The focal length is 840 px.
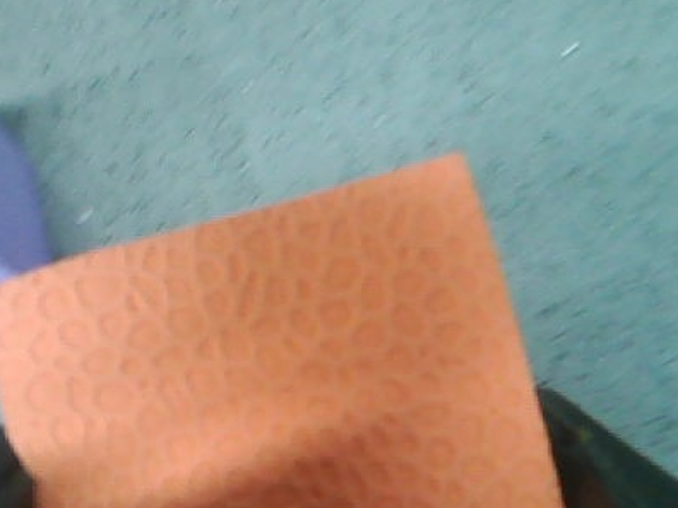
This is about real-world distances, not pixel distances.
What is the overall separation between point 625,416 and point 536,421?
0.587ft

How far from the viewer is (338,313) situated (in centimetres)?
9.4

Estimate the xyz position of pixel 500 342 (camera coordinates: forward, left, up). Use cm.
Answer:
(9.5, -1.8, -1.0)

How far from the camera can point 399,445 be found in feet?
0.301

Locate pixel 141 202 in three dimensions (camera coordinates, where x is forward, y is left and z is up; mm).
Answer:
(285, 68, 18)

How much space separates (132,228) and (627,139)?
169 mm

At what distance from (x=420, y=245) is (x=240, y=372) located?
0.025 meters

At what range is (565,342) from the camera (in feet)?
0.874

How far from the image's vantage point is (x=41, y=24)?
310 mm

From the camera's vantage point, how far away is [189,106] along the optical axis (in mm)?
297

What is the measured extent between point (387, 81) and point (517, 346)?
21.4 centimetres

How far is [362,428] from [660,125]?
231 millimetres

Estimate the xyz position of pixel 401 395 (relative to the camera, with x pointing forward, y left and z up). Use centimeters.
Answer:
(9.3, -0.7, -1.6)

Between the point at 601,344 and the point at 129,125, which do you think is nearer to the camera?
the point at 601,344

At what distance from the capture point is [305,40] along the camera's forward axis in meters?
0.304

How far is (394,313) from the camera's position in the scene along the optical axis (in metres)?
0.095

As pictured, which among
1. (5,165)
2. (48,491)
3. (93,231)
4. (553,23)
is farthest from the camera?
(553,23)

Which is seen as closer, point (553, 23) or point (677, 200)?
point (677, 200)

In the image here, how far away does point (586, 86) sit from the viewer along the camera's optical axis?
0.294 m

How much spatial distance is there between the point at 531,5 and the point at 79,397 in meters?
0.257

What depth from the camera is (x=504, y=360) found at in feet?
0.312

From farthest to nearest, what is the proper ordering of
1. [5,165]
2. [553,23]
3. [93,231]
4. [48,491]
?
[553,23] > [93,231] > [5,165] > [48,491]
